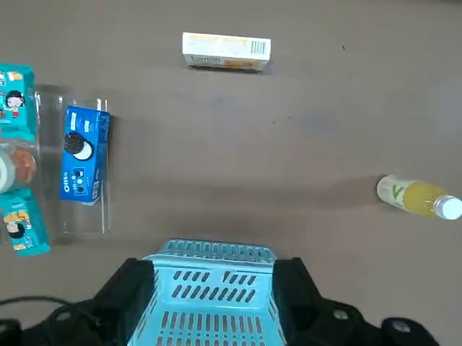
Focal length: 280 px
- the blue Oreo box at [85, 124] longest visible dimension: 0.174 m
